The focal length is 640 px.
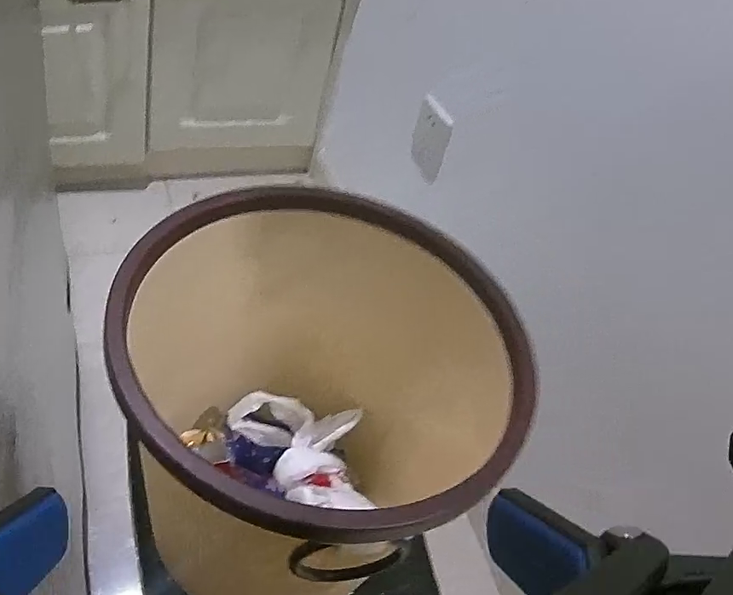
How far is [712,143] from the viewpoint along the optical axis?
0.494m

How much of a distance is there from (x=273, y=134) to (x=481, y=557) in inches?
34.92

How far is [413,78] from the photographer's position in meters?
0.952

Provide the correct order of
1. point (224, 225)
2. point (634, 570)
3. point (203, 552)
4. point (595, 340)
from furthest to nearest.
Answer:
point (595, 340), point (224, 225), point (203, 552), point (634, 570)

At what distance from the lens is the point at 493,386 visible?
0.402 metres

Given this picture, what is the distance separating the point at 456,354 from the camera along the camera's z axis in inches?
17.54

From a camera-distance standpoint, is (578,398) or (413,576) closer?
(413,576)

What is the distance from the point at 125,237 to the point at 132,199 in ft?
0.372

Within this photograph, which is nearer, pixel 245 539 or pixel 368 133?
pixel 245 539

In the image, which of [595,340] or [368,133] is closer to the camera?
[595,340]

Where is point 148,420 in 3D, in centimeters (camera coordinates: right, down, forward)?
(-10.1, 5.7, 28.0)

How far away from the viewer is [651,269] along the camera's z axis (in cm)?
58.3

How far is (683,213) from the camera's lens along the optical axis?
1.769 ft

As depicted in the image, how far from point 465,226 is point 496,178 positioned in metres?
0.100

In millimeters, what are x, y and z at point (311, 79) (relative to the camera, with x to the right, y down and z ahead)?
(-98, -428, 1196)

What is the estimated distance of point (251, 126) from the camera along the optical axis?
1.227 metres

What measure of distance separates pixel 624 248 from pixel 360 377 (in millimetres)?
308

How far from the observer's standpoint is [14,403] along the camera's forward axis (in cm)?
43.9

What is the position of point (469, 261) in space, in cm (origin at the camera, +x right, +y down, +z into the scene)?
(7.1, -2.5, 43.5)

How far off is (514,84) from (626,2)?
8.14 inches

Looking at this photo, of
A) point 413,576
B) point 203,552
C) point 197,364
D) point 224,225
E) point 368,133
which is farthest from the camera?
point 368,133

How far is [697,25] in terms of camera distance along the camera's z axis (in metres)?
0.483

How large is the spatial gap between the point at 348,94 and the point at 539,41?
21.47 inches
